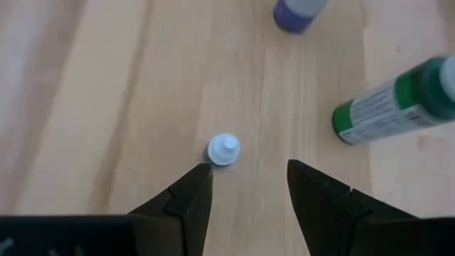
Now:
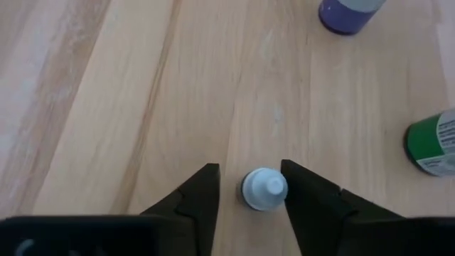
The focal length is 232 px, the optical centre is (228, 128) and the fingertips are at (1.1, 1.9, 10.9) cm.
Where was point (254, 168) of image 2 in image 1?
[217, 134]
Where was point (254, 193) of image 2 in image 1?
[216, 151]
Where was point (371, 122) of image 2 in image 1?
[309, 103]
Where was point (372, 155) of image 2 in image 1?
[309, 129]
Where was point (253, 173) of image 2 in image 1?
[215, 137]
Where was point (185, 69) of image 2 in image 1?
[162, 58]
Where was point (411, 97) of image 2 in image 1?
[340, 84]
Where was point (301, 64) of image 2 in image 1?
[257, 56]
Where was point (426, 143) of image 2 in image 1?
[344, 119]
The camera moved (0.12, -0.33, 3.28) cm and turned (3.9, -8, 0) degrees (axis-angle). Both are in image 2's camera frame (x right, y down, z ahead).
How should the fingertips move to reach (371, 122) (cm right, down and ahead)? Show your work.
Same point in image 1: (309, 103)
Lens distortion: small
Corrected for the turn = (309, 103) rotated by (-3.9, 8, 0) degrees = (347, 118)
Parallax in x = 347 − 371 = -24 px
Pixels from centre = 347 − 228 = 119 px
Depth = (focal length × move right − pixels from centre × move ahead) ÷ parallax = (232 × 0.12 − 119 × 3.28) ÷ (-24) = (27.84 − 390.32) ÷ (-24) = -362.48 ÷ (-24) = 15.1 cm
Right of the camera = (x − centre x) × depth ÷ focal length = (371 − 228) × 15.1 ÷ 232 = 9.3 cm
Down from the camera = (y − centre y) × depth ÷ focal length = (122 − 128) × 15.1 ÷ 232 = -0.4 cm
Offset = (right, down, depth) − fingertips = (9.3, -0.4, 15.1) − (1.1, 1.9, 10.9) = (8.2, -2.3, 4.2) cm
Between the fingers? no
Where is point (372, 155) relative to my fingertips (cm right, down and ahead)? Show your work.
Same point in image 1: (309, 129)
Lens distortion: small, but there's too little parallax to triangulate reliably
Depth by eye ≈ 13.7 cm
Right of the camera = (x − centre x) × depth ÷ focal length = (372 − 228) × 13.7 ÷ 232 = 8.5 cm
Down from the camera = (y − centre y) × depth ÷ focal length = (155 − 128) × 13.7 ÷ 232 = 1.6 cm
Offset = (right, down, depth) − fingertips = (8.5, 1.6, 13.7) − (1.1, 1.9, 10.9) = (7.4, -0.3, 2.8) cm
Between the fingers? no
